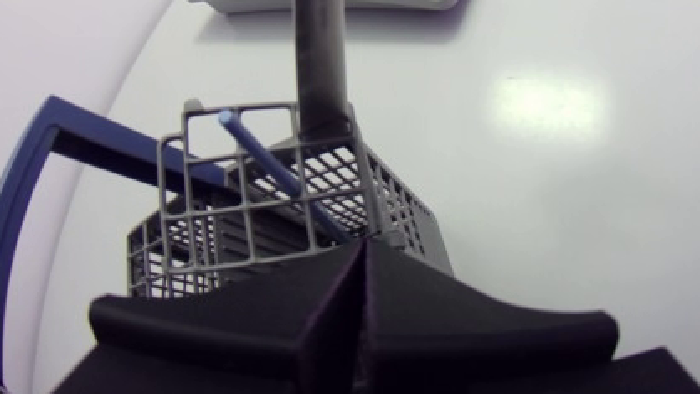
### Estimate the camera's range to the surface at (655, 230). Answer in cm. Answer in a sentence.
The surface at (655, 230) sits about 16.9 cm away.

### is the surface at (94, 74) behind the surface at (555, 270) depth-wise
Yes

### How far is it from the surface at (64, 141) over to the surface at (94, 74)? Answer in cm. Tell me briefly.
Around 56.9 cm.

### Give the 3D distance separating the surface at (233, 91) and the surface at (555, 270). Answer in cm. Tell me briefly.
~34.3 cm

